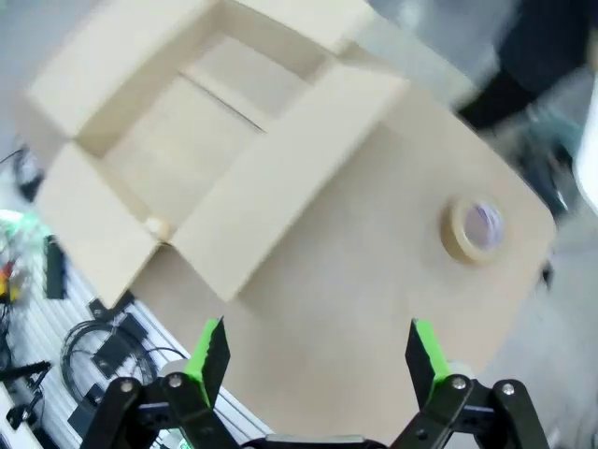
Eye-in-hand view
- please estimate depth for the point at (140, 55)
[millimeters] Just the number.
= 444
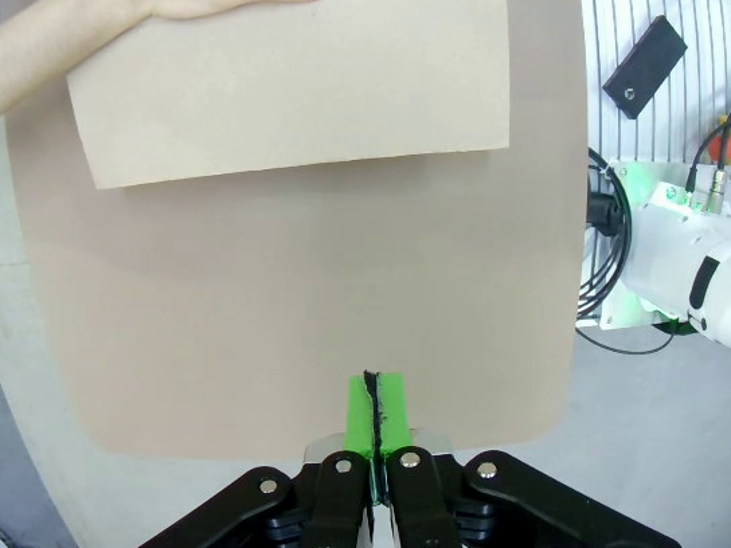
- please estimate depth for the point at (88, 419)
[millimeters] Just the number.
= 521
